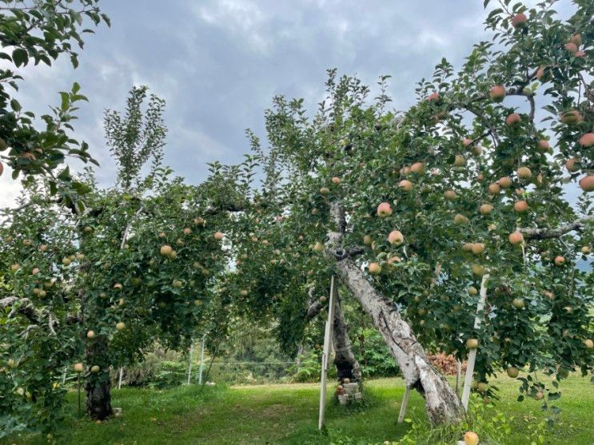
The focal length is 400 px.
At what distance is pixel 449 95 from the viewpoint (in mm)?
3785

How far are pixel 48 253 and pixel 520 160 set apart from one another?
19.9 ft

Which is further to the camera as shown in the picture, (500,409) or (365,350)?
(365,350)

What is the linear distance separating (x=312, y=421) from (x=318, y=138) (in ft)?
16.3

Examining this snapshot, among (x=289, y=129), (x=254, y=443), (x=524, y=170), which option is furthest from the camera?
(x=289, y=129)

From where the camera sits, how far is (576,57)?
2.80 m

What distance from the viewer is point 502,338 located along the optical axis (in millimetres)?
4594

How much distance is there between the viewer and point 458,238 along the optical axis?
3.61 metres

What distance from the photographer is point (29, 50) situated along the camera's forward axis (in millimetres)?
2316

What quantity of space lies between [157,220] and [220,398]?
22.1 feet

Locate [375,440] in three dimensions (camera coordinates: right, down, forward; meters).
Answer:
(1.13, 3.14, 5.78)

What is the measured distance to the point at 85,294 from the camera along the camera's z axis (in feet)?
17.2

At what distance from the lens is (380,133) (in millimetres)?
5027

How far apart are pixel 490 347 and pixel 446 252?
1181mm

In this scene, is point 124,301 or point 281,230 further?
point 281,230

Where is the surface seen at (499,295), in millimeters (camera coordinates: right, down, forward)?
(2294, 825, 4555)

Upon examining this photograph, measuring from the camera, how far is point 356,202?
5.15m

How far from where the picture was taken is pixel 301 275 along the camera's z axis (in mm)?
7336

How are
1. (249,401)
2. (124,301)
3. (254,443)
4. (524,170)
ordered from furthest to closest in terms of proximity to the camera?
(249,401)
(254,443)
(124,301)
(524,170)

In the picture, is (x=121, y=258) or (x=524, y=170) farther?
(x=121, y=258)

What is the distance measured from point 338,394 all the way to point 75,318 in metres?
5.28

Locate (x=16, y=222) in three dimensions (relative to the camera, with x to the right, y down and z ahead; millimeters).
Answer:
(-4545, 0, 6504)

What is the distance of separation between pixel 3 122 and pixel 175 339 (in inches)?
170
